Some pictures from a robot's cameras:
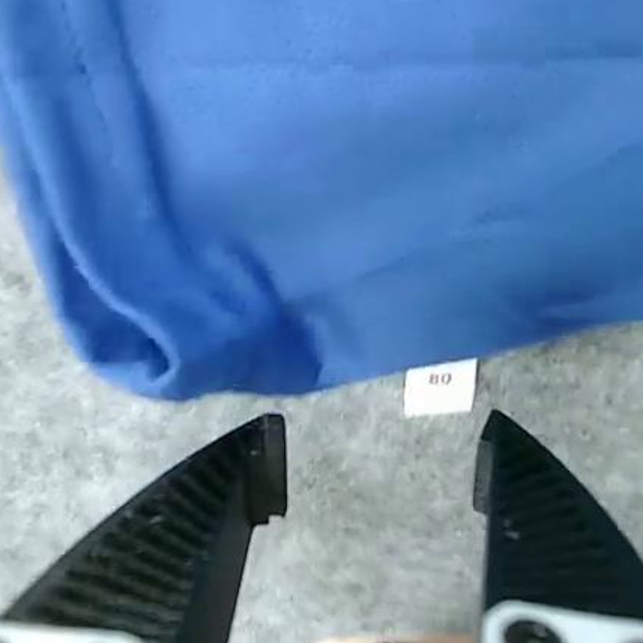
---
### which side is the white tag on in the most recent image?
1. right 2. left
1.

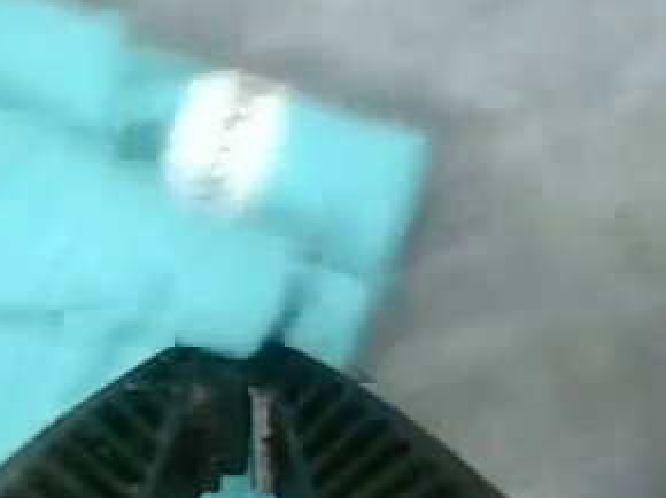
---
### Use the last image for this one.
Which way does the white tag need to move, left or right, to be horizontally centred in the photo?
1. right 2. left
1.

